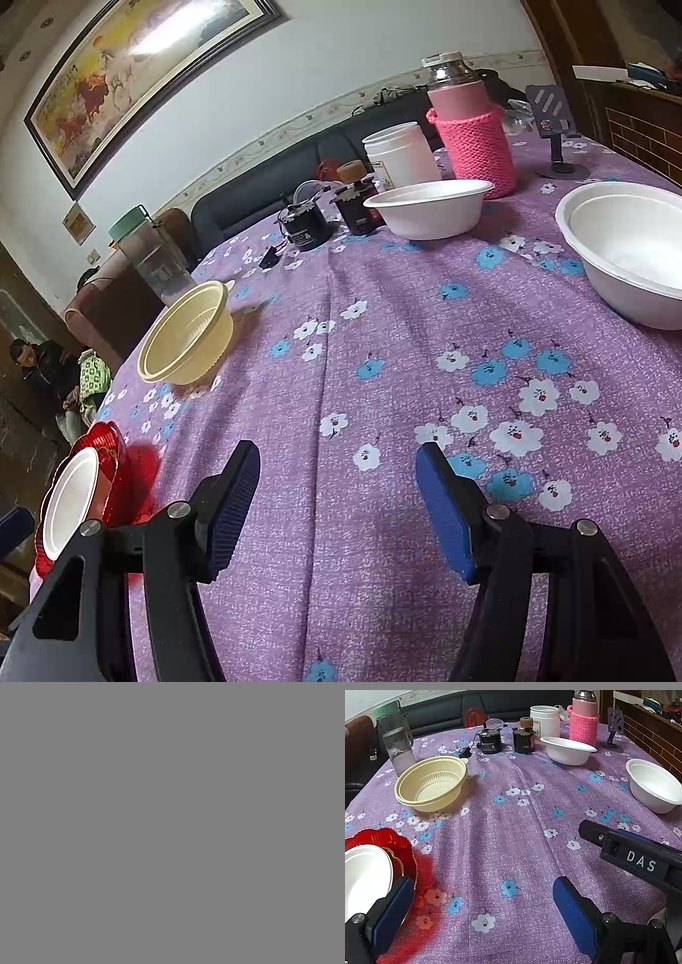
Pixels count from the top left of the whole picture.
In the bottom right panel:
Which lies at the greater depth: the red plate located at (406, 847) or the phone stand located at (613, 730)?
the phone stand
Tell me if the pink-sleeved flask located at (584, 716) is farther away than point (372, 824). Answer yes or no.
yes
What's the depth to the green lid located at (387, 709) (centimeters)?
roughly 30.7 cm
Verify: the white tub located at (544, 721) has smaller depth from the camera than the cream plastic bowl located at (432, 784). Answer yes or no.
no
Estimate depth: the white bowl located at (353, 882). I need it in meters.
roughly 0.195 m
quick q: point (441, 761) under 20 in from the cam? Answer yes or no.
yes
